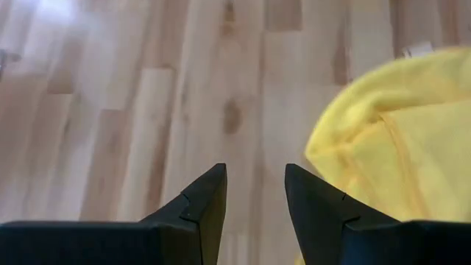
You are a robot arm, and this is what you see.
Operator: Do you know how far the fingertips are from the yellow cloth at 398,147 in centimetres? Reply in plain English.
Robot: From the fingertips, the distance to the yellow cloth at 398,147 comes to 13.0 cm.
